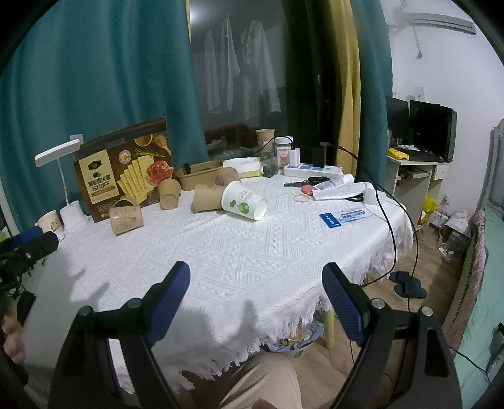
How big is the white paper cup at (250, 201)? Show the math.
True span ≈ 9.9 cm
Edge pixels: (223, 192), (266, 207)
Apparent span = √((266 - 223)² + (207 - 192)²) = 46 px
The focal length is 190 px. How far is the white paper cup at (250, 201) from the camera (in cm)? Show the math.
Distance from the camera = focal length · true span / apparent span = 190 · 9.9 / 46 = 40.9 cm
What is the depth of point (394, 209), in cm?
39.1
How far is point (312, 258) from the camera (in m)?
0.30
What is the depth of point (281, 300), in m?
0.24
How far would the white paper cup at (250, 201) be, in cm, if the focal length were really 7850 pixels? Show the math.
Distance from the camera = focal length · true span / apparent span = 7850 · 9.9 / 46 = 1689.5 cm
